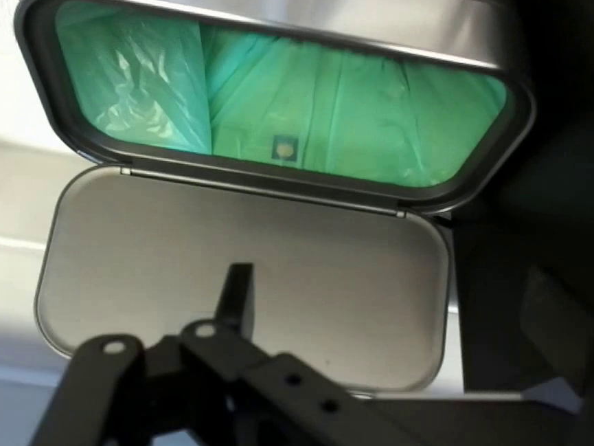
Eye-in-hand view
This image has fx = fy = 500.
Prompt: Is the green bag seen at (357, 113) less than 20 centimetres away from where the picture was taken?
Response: No

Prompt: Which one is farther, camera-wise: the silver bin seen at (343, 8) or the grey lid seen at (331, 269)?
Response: The grey lid

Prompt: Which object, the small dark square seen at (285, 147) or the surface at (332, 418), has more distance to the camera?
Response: The small dark square seen at (285, 147)

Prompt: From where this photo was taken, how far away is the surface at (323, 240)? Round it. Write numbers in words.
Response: Thirty centimetres

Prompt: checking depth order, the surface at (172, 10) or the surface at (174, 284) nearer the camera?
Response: The surface at (172, 10)

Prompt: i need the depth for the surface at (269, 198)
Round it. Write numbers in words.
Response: Thirty centimetres

